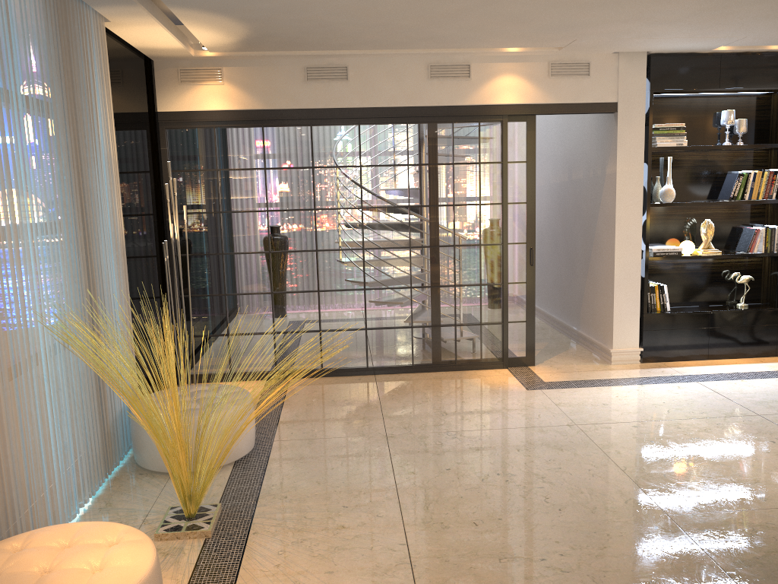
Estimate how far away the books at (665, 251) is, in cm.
593.7
